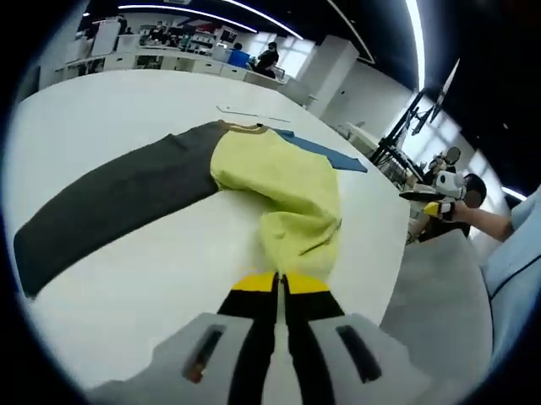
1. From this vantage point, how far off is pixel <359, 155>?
approximately 800 millimetres
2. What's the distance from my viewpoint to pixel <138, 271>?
approximately 113 millimetres
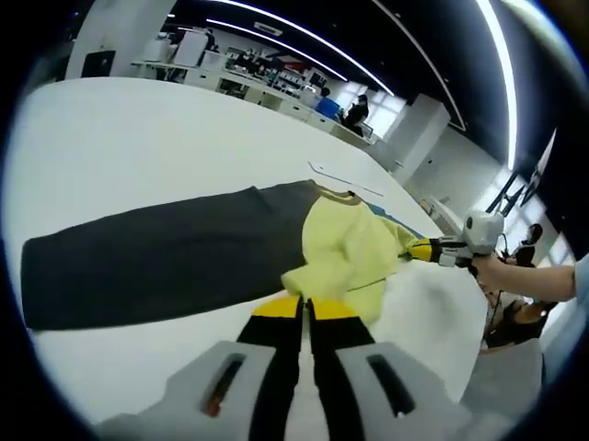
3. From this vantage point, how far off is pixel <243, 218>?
approximately 224 millimetres
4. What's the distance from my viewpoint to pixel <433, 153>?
approximately 4073 millimetres
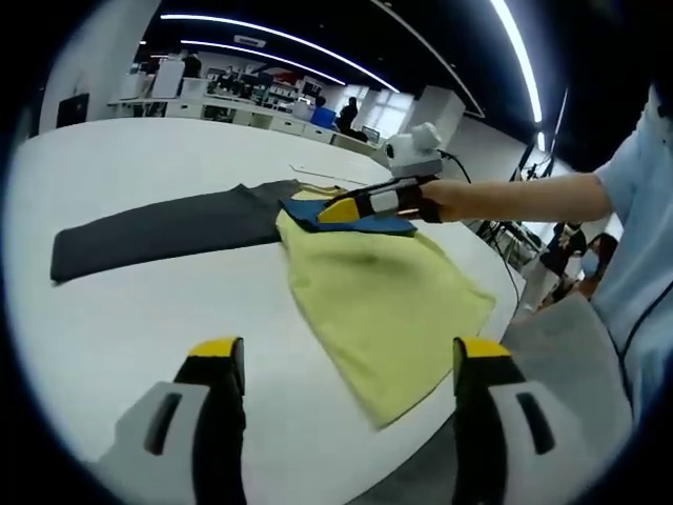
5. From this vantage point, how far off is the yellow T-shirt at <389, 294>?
approximately 273 millimetres
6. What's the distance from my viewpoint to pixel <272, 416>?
approximately 113 millimetres
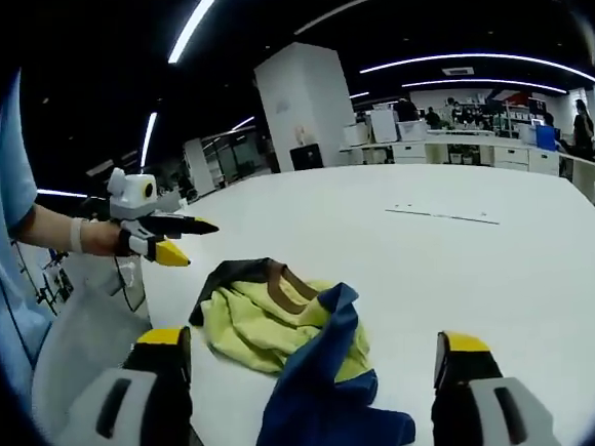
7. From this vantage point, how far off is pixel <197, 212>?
approximately 1186 millimetres
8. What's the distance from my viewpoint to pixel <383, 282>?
approximately 290 millimetres
